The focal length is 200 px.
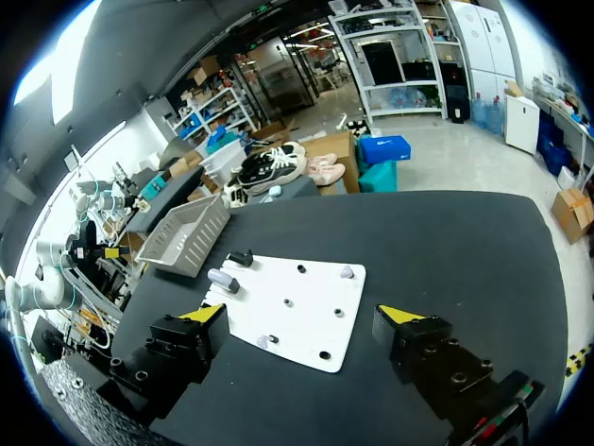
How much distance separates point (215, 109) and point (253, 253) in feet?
13.362

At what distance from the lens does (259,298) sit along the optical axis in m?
0.313

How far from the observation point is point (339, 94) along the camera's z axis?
172.64 inches

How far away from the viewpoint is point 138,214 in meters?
1.656

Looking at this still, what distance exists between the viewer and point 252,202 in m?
0.838

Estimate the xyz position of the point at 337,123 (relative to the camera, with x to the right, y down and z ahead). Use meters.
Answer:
(0.658, -1.658, 2.959)

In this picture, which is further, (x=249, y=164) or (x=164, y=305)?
(x=249, y=164)

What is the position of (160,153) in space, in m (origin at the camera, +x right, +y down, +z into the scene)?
(-3.468, -1.813, 3.972)

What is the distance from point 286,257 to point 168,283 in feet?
1.285

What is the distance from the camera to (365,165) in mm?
1269

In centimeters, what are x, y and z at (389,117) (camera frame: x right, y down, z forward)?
(140.4, -164.8, 252.5)

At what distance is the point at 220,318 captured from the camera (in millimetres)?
87

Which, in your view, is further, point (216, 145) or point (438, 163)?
point (216, 145)

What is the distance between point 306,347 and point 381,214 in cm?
25.9

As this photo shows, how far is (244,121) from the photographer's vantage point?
3308 mm

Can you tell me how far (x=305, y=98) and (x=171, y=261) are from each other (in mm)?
5147

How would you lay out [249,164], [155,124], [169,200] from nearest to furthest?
1. [249,164]
2. [169,200]
3. [155,124]

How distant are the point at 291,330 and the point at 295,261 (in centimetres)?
12.2

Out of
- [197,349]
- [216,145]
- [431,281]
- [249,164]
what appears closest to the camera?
[197,349]

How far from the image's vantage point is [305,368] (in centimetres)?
21.0

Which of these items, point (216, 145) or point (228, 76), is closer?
point (216, 145)

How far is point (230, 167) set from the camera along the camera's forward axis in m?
1.784

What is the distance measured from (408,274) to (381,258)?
50 mm
